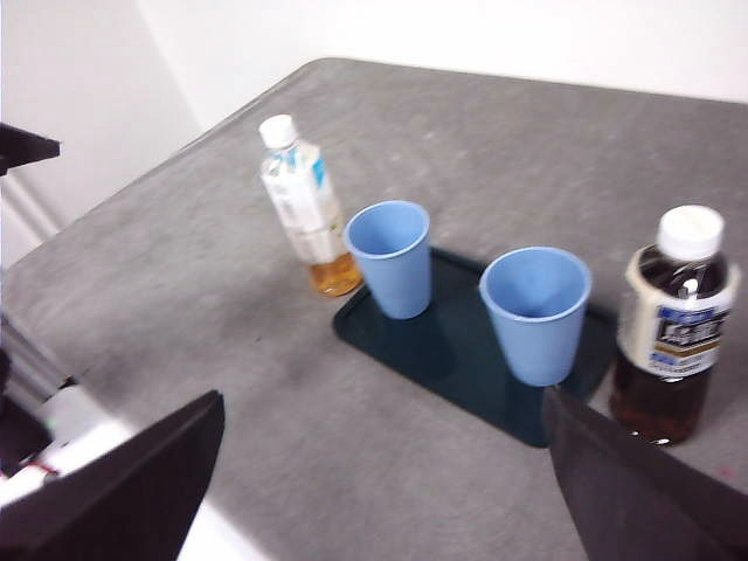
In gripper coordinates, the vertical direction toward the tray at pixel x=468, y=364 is down.
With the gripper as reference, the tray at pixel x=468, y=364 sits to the right.
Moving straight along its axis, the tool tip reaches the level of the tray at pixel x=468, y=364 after 34 cm.
